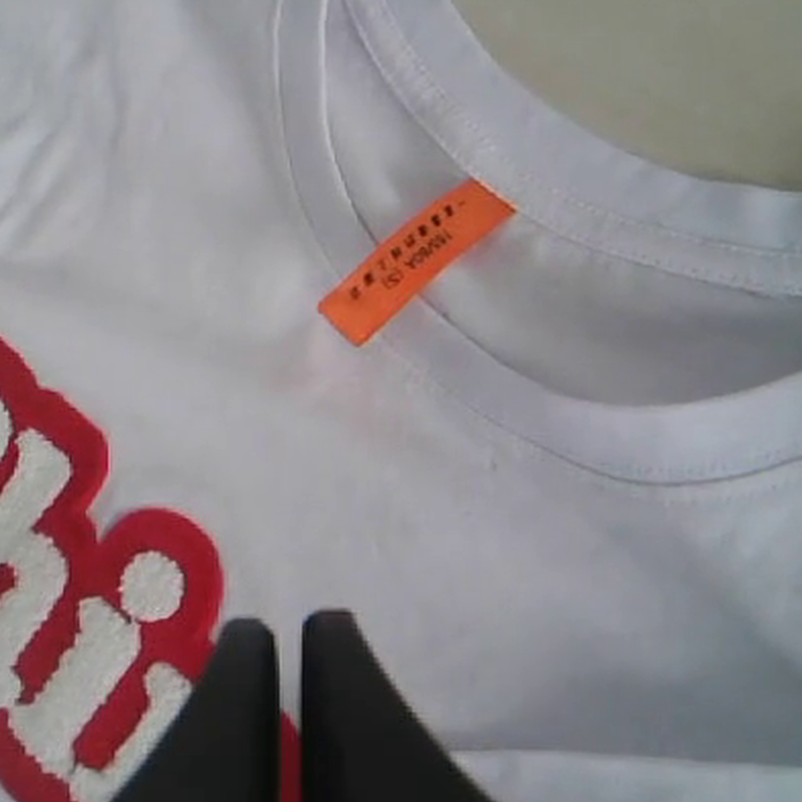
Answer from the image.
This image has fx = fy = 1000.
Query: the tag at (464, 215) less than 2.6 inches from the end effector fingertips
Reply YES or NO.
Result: NO.
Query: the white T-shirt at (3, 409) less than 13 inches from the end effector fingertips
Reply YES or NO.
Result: YES.
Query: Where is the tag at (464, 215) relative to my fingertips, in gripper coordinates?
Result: Right 1.7 inches, then up 1.4 inches, then forward 5.6 inches.
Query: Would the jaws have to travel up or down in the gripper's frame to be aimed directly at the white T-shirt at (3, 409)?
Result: Down.
